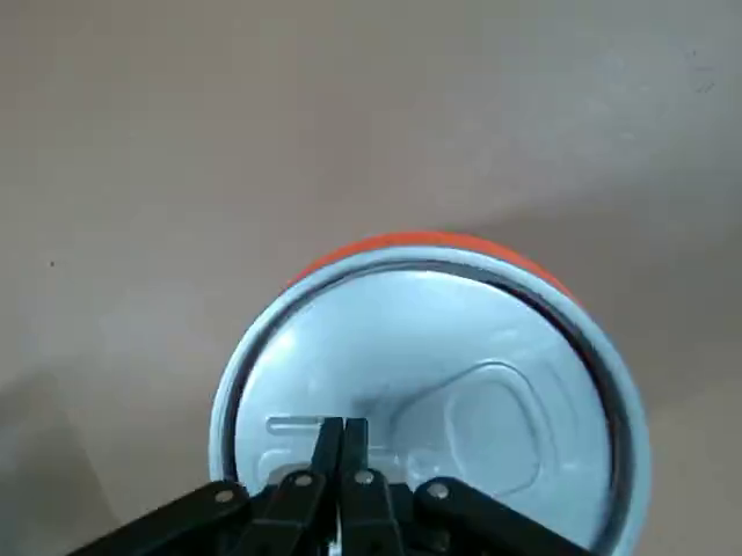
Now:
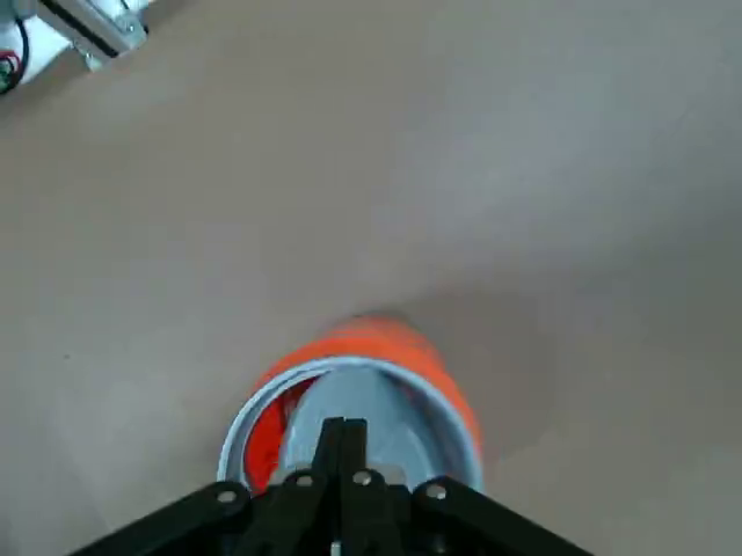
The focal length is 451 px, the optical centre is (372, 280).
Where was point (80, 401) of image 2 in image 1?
[66, 315]
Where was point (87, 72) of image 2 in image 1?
out of view
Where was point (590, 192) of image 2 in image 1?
out of view
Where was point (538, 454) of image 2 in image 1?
[661, 442]
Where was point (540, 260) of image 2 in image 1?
[698, 172]
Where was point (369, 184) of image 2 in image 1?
[461, 51]
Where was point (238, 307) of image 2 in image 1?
[269, 210]
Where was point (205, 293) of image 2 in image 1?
[228, 189]
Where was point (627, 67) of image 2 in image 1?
out of view
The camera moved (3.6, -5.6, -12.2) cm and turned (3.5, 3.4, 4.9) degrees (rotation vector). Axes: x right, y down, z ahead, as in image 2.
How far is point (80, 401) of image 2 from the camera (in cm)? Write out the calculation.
In image 1: (66, 315)
Lens distortion: small
Without the rotation = (66, 315) rotated by (-3.5, -3.4, -4.9) degrees = (28, 374)
Shift in x = 28 - 80 = -52 px
Pixels from centre = 28 - 372 = -344 px
Depth = (focal length · move right - pixels from centre · move ahead) / shift = (451 · 3.6 - (-344) · (-12.2)) / (-52) = (1623.6 - 4196.8) / (-52) = -2573.2 / (-52) = 49.5 cm
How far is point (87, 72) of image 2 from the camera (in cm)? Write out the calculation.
In image 1: out of view, so can't triangulate
Depth by eye ≈ 49.3 cm
